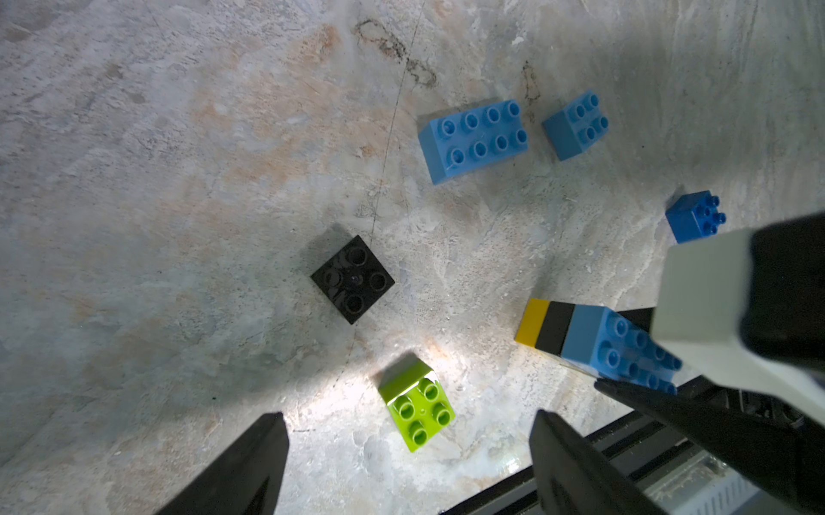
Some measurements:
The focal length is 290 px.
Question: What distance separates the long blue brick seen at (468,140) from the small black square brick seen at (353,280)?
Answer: 0.103 meters

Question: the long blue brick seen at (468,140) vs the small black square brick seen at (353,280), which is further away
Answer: The long blue brick

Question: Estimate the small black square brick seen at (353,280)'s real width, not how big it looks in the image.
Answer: 0.031 meters

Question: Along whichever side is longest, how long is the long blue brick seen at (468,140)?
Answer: 0.067 meters

